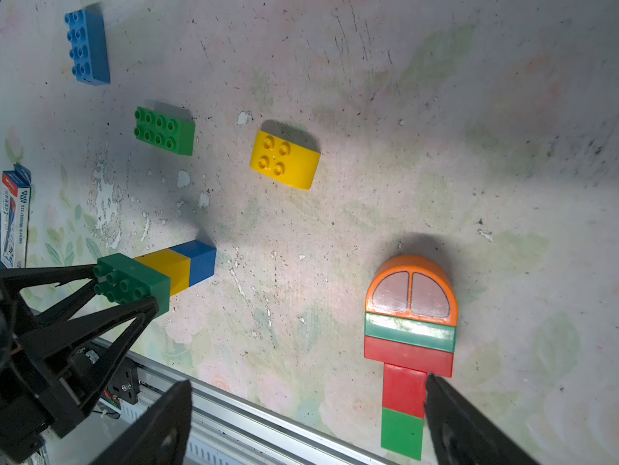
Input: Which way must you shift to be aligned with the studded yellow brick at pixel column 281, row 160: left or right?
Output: Left
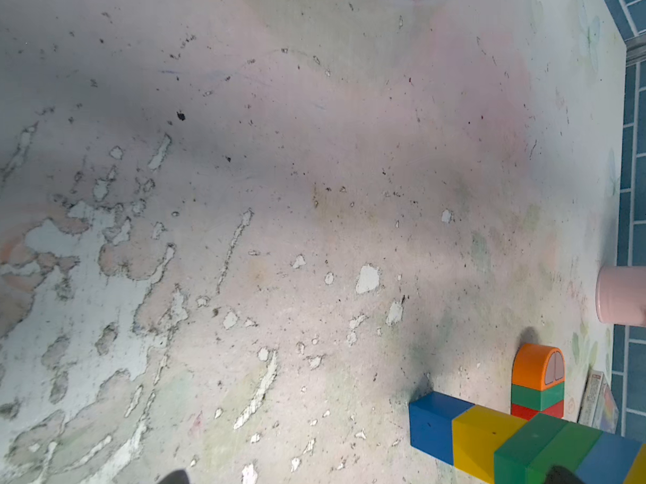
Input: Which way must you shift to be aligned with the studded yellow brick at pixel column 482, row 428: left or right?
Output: Right
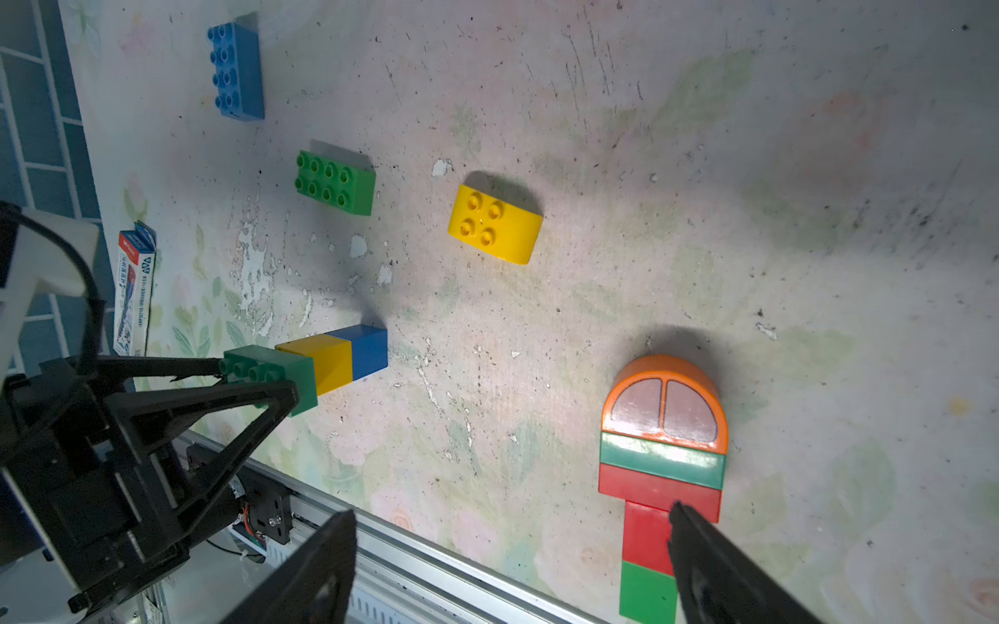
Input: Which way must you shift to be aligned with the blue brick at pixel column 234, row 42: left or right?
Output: Left
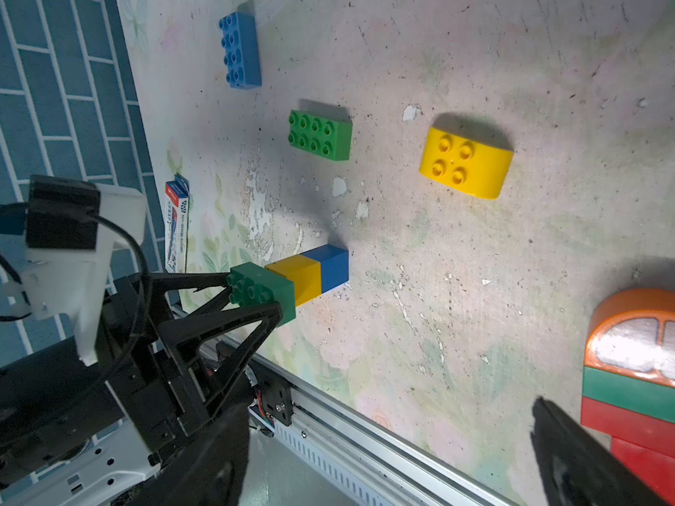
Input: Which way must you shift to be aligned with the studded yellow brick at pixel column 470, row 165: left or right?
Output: Right
